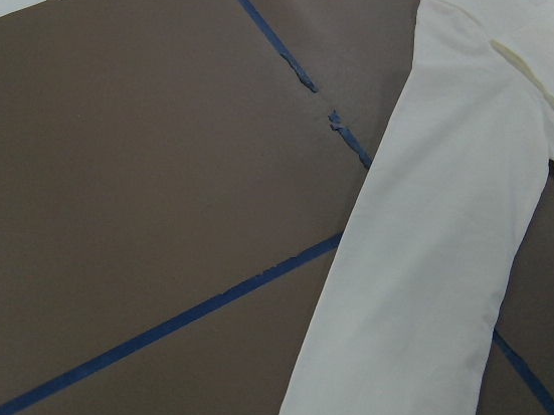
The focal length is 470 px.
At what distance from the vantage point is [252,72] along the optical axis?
0.470 m

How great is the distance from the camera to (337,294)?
36.5 cm

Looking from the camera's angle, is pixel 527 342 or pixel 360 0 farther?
pixel 360 0

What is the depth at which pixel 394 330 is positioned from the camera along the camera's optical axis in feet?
1.161

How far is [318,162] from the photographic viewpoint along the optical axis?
0.423 m

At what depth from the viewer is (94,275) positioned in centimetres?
37.1

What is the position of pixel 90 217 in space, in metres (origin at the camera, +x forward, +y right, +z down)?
(0.394, -0.158, 0.009)

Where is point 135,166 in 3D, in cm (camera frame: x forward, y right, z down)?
(41.8, -12.8, -3.7)

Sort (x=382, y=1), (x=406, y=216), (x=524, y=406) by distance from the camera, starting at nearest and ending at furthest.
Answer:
(x=524, y=406), (x=406, y=216), (x=382, y=1)

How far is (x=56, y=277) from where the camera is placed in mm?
369

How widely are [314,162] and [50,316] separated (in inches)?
9.91

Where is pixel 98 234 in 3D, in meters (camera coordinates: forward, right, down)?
(0.387, -0.150, 0.023)

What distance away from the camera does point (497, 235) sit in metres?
0.389

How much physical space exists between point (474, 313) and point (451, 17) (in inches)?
12.57

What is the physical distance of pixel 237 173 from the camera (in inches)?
16.39

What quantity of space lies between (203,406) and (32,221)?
0.212 metres

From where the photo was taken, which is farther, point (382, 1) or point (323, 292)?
point (382, 1)

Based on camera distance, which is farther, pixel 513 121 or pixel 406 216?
pixel 513 121

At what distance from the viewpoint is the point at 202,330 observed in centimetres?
35.3

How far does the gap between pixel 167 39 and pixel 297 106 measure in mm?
160

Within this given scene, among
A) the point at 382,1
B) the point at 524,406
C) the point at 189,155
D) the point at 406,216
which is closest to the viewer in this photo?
the point at 524,406

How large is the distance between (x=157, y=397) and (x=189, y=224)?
137 millimetres

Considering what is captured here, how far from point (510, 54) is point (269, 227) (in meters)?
0.310
